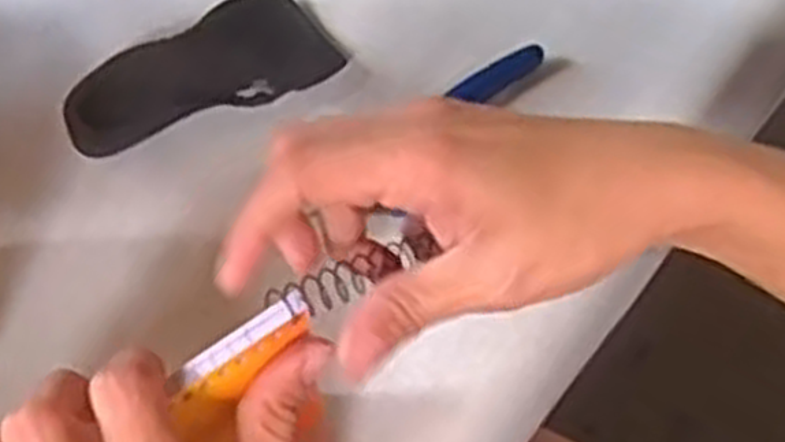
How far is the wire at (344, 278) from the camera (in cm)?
34.7
